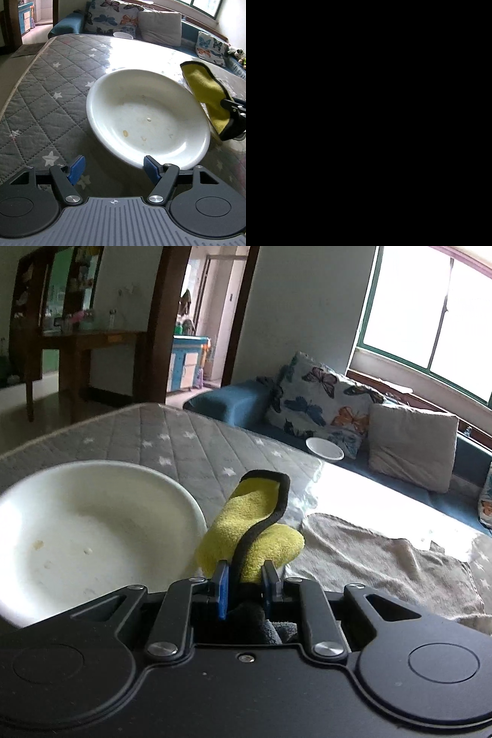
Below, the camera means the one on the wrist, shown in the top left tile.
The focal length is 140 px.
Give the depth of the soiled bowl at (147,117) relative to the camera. 26.4 centimetres
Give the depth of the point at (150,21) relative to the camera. 131.3 centimetres
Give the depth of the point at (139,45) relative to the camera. 49.3 centimetres
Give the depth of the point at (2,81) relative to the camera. 110.4 centimetres
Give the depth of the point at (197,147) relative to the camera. 21.0 centimetres
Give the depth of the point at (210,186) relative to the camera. 6.3 centimetres
